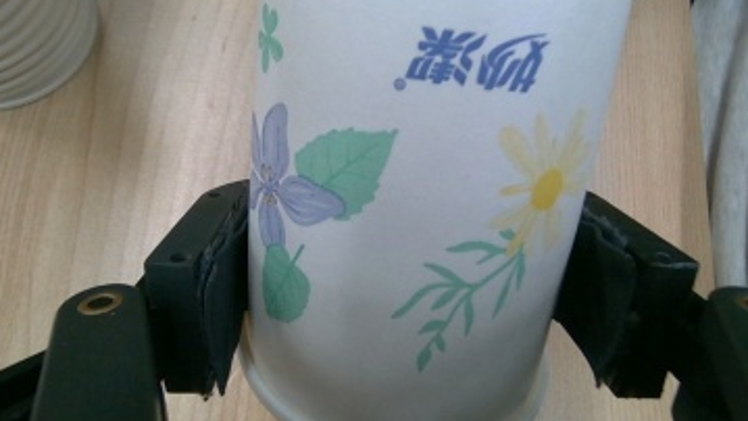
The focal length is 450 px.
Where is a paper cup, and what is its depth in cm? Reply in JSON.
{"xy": [438, 63], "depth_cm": 5.6}
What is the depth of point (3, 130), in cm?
16.3
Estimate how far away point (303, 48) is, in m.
0.061
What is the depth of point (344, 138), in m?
0.062
